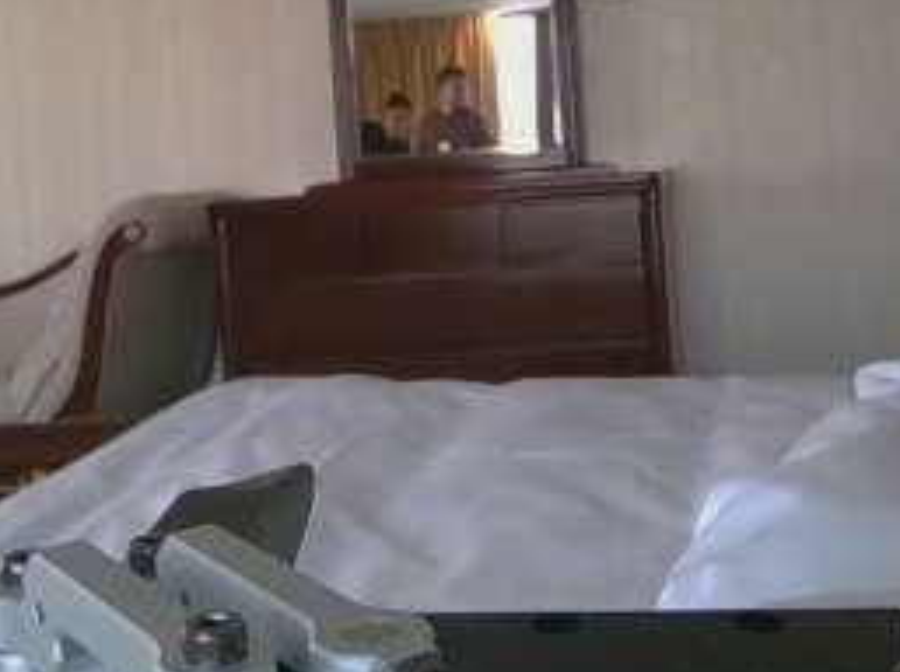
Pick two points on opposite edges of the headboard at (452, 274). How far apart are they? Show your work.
Physical size ~ 112.5 cm
Edges: (222, 274), (663, 274)
Size in pixels = 663 - 222 = 441 px
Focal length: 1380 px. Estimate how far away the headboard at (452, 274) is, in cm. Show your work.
Distance from the camera = focal length * physical size / size in pixels = 1380 * 112.5 / 441 = 352.0 cm
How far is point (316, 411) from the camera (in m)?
1.713
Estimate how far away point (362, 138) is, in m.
3.908
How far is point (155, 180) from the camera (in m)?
4.032
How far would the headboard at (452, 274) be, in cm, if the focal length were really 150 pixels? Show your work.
Distance from the camera = focal length * physical size / size in pixels = 150 * 112.5 / 441 = 38.3 cm
